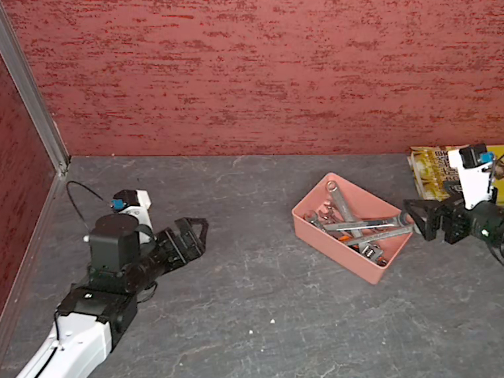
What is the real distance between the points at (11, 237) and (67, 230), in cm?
11.3
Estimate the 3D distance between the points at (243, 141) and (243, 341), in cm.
52.4
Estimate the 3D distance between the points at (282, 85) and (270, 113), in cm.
9.1
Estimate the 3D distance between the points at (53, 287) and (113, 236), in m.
0.479
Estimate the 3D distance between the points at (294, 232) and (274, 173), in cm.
20.4
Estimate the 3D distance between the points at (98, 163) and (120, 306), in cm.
71.1
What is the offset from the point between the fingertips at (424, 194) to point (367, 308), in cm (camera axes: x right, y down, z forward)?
-6.3, 22.8, 16.2
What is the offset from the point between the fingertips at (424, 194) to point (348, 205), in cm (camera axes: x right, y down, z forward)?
-8.3, 2.0, 28.0
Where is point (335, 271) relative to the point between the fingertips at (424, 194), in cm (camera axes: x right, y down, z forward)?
-12.2, 16.0, 21.8
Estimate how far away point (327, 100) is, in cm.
113.2
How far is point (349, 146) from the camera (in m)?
1.254
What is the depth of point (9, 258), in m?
1.039
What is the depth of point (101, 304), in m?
0.601
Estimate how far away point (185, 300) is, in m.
0.984
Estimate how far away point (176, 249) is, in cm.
73.9
